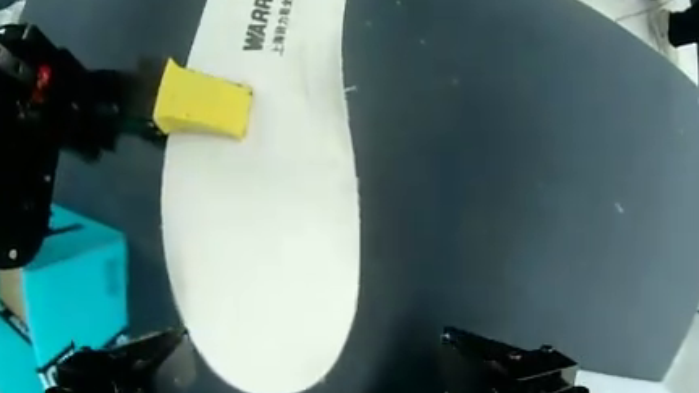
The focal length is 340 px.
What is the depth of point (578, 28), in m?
0.23
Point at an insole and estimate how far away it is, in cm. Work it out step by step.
Position in the image: (259, 207)
Edge pixels: (165, 156), (353, 156)
Span in pixels = 353 - 165 = 188 px
Physical span ~ 8.0 cm
Distance from the camera = focal length * physical span / span in pixels = 340 * 8.0 / 188 = 14.5 cm
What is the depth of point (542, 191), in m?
0.27
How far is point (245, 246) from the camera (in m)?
0.14
